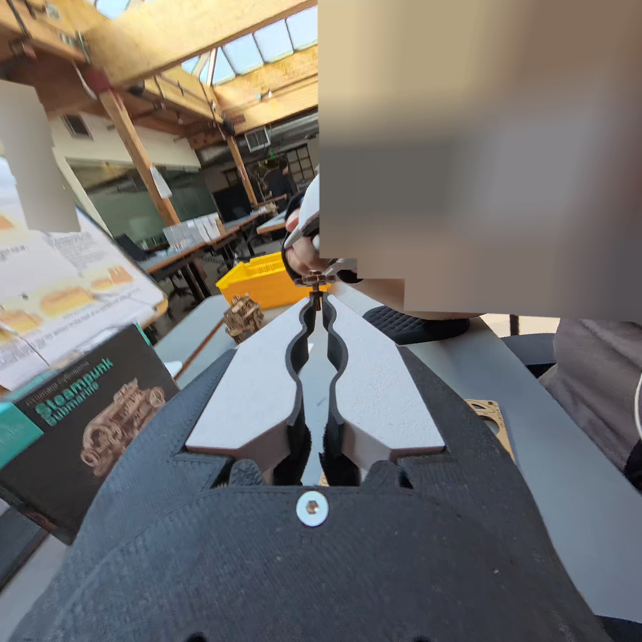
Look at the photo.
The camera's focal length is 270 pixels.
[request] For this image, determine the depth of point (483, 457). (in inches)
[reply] 2.4
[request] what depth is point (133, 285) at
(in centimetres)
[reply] 51.9
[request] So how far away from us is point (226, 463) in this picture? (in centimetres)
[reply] 6.2
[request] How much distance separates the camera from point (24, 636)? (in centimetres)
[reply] 4.0
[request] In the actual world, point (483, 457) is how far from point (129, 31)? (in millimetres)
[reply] 5527
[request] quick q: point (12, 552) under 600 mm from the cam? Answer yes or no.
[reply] yes
